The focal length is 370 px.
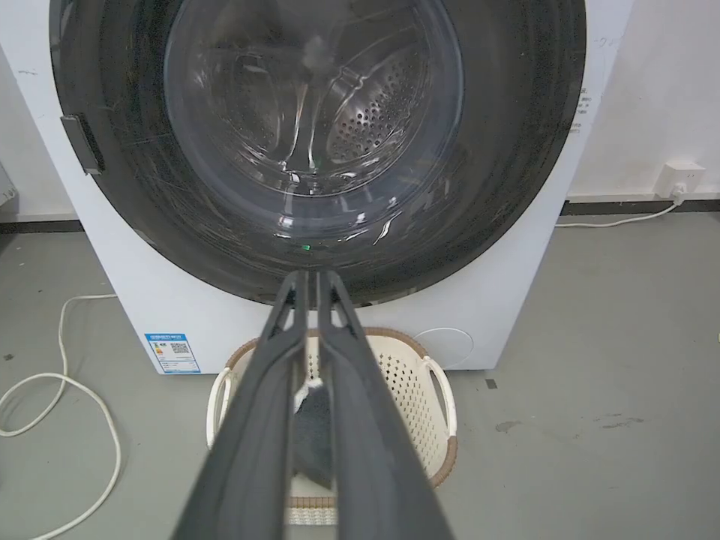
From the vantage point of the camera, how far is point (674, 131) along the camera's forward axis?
3.223 feet

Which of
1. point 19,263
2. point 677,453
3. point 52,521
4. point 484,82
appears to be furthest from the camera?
point 19,263

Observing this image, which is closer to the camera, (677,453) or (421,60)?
(421,60)

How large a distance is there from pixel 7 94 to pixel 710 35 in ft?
5.509

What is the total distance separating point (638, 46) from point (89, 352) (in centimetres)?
137.6

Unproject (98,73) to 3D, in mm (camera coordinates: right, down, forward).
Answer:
(-245, -185, 311)

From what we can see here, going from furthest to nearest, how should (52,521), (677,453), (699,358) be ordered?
1. (699,358)
2. (677,453)
3. (52,521)

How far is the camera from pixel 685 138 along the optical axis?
0.997 m

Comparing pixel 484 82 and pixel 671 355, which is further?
pixel 671 355

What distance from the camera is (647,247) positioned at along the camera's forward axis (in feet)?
3.313

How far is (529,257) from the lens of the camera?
50.9 centimetres

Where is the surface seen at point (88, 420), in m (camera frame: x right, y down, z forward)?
(-0.473, 0.264, 0.590)

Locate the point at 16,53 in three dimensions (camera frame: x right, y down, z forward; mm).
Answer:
(-336, -213, 308)

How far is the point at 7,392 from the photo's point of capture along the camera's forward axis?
2.030ft

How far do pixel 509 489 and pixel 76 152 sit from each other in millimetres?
697

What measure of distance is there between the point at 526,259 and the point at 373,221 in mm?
217

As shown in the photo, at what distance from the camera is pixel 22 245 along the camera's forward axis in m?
0.990

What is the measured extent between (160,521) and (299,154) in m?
0.540

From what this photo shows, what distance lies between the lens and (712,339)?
776mm

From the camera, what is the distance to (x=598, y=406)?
65.6 centimetres

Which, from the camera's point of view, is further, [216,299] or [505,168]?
[216,299]

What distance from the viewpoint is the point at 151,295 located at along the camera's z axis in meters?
0.511

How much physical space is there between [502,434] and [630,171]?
849 mm
